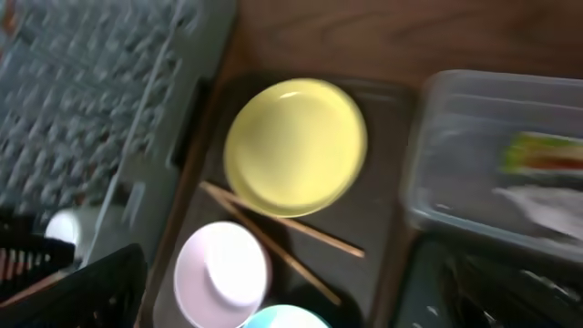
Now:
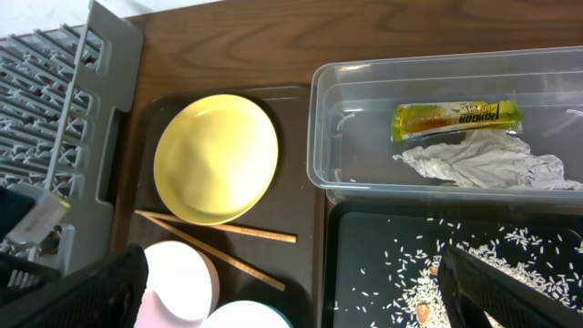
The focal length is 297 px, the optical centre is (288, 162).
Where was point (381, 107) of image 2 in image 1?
[497, 129]
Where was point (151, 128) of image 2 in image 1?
[230, 102]
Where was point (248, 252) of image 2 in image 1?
[307, 254]
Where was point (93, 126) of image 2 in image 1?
[176, 90]
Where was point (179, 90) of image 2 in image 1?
[265, 69]
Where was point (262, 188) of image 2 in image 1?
[336, 189]
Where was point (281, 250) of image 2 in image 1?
[345, 261]
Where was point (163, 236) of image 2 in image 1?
[224, 215]
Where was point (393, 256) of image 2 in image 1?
hidden
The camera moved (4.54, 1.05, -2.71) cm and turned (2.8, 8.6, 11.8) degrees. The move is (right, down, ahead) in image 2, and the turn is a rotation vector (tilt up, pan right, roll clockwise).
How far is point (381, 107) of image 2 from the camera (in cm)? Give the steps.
Match in image 1: (497, 129)
Lens distortion: small
Corrected for the turn = (497, 129) rotated by (-2.8, -8.6, -11.8) degrees = (427, 112)
Disparity in x = 427 − 381 = 46 px
Pixels from centre = 427 − 288 = 139 px
Depth = (focal length × move right − pixels from centre × move ahead) ÷ disparity = (297 × 4.54 − 139 × (-2.71)) ÷ 46 = (1348.38 − (-376.69)) ÷ 46 = 1725.07 ÷ 46 = 37.5 cm
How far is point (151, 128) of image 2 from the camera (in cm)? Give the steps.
Match in image 1: (230, 102)
Lens distortion: small
Corrected for the turn = (230, 102) rotated by (-2.8, -8.6, -11.8) degrees = (173, 133)
Disparity in x = 173 − 151 = 22 px
Pixels from centre = 173 − 288 = -115 px
Depth = (focal length × move right − pixels from centre × move ahead) ÷ disparity = (297 × 4.54 − (-115) × (-2.71)) ÷ 22 = (1348.38 − 311.65) ÷ 22 = 1036.73 ÷ 22 = 47.1 cm
